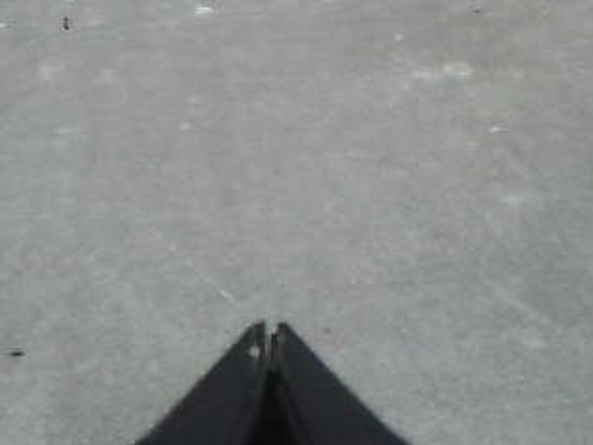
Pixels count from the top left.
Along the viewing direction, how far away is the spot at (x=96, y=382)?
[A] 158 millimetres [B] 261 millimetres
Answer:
B
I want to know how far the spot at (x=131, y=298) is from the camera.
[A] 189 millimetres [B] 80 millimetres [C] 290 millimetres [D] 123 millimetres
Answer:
C
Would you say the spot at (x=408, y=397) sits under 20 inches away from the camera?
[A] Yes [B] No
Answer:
A
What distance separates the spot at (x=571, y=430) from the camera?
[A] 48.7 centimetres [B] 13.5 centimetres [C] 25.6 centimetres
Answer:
C
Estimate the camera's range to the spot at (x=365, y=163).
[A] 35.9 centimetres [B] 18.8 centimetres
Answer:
A
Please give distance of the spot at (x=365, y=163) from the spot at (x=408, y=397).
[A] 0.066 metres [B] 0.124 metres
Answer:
B
